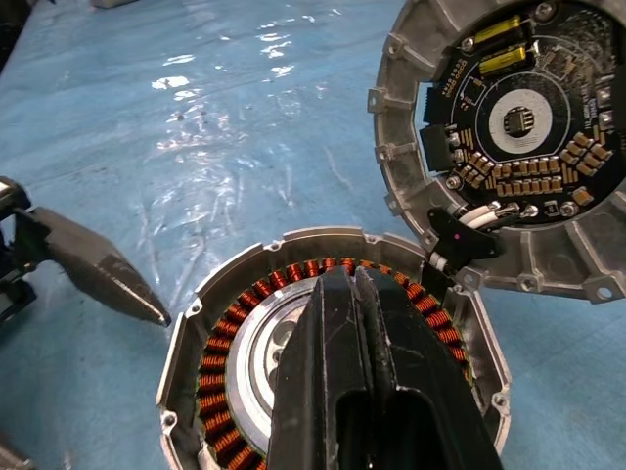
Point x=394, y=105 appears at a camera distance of 11.8 centimeters.
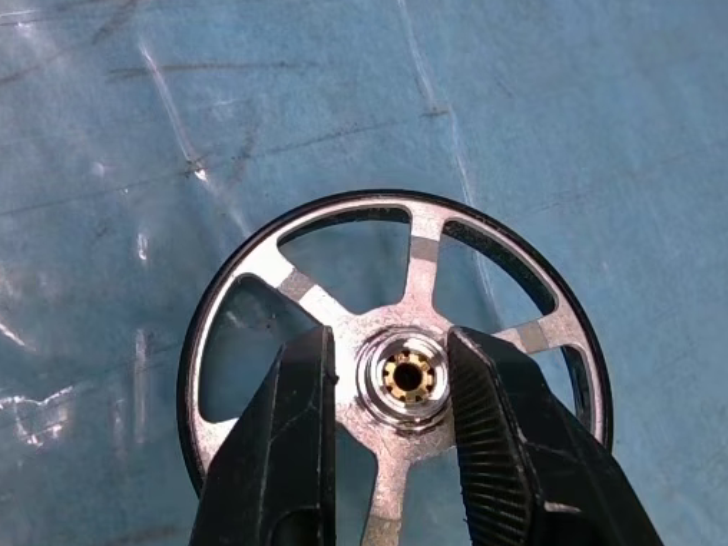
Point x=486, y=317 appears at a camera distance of 14.9 centimeters.
